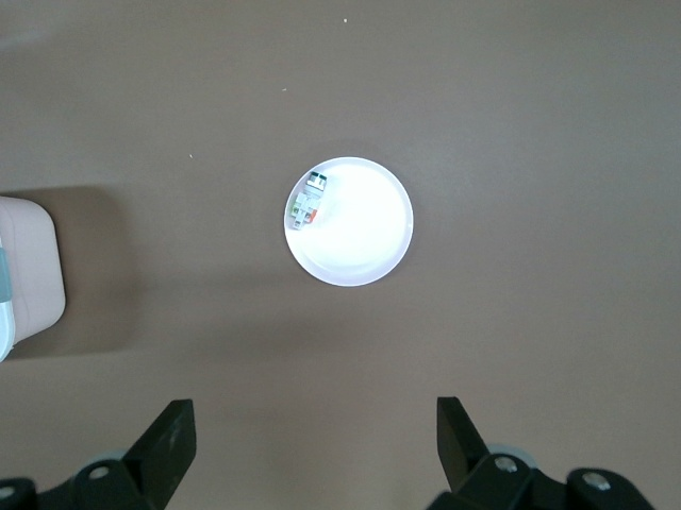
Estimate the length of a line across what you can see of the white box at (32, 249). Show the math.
Actual span ≈ 18.7 cm
Edges: (32, 202), (32, 334)
Span in pixels = 334 − 202 = 132 px
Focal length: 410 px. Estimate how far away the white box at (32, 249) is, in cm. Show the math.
Depth = focal length × actual span / span in pixels = 410 × 18.7 / 132 = 58.1 cm
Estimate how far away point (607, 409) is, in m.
0.628
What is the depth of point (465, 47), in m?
0.579
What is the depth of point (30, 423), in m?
0.661
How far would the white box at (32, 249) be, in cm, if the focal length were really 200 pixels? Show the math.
Depth = focal length × actual span / span in pixels = 200 × 18.7 / 132 = 28.3 cm
